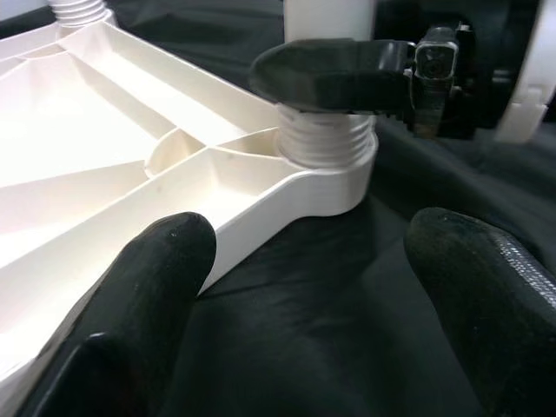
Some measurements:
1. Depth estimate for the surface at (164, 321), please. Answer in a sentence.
The distance from the camera to the surface at (164, 321) is 2.7 in.
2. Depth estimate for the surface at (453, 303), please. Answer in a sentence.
The distance from the camera to the surface at (453, 303) is 3.0 in.
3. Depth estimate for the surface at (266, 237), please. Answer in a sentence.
The distance from the camera to the surface at (266, 237) is 6.6 in.
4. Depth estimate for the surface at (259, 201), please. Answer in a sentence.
The distance from the camera to the surface at (259, 201) is 5.8 in.
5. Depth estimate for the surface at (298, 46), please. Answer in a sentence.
The distance from the camera to the surface at (298, 46) is 4.7 in.
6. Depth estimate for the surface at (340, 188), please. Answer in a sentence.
The distance from the camera to the surface at (340, 188) is 6.6 in.
